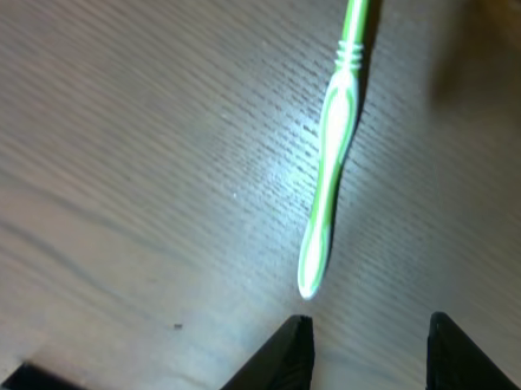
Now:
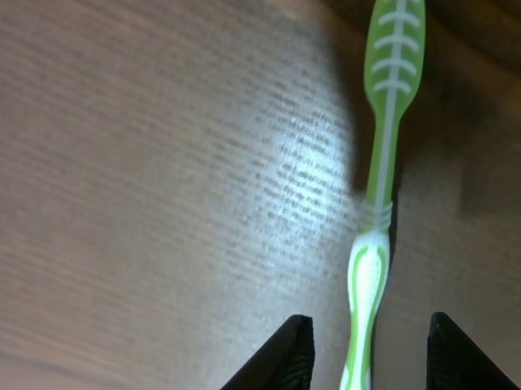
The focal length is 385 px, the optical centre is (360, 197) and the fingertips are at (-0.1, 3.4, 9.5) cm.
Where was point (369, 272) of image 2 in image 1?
[338, 118]
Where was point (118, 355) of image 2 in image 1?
[115, 192]
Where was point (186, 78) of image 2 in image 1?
out of view
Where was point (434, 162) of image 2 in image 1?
[404, 26]
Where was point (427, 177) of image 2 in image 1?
[397, 41]
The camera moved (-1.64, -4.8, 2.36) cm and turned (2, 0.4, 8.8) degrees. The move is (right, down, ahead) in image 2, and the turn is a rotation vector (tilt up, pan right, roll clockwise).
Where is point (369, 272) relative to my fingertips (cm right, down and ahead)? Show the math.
Match in image 1: (338, 118)
Lens distortion: small
Corrected for the turn = (338, 118) rotated by (-2, -0.4, -8.8) degrees = (325, 136)
Disparity in y = 136 - 272 = -136 px
Pixels from centre = 136 - 197 = -61 px
Depth = (focal length · move down - pixels from centre · move ahead) / disparity = (385 · (-4.8) - (-61) · 2.36) / (-136) = (-1848 - (-143.96)) / (-136) = -1704.04 / (-136) = 12.5 cm
Right of the camera = (x - centre x) · depth / focal length = (369 - 360) · 12.5 / 385 = 0.3 cm
Down from the camera = (y - centre y) · depth / focal length = (272 - 197) · 12.5 / 385 = 2.4 cm
Offset = (right, down, depth) - fingertips = (0.3, 2.4, 12.5) - (-0.1, 3.4, 9.5) = (0.4, -1.0, 3.0) cm
Between the fingers? no
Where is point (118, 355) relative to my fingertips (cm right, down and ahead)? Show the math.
Match in image 1: (115, 192)
Lens distortion: small
Corrected for the turn = (115, 192) rotated by (-2, -0.4, -8.8) degrees = (114, 243)
Disparity in y = 243 - 355 = -112 px
Pixels from centre = 243 - 197 = 46 px
Depth = (focal length · move down - pixels from centre · move ahead) / disparity = (385 · (-4.8) - 46 · 2.36) / (-112) = (-1848 - 108.56) / (-112) = -1956.56 / (-112) = 17.5 cm
Right of the camera ≈ -11.1 cm
Down from the camera ≈ 7.3 cm
Offset = (right, down, depth) - fingertips = (-11.1, 7.3, 17.5) - (-0.1, 3.4, 9.5) = (-11.0, 3.9, 8.0) cm
Between the fingers? no
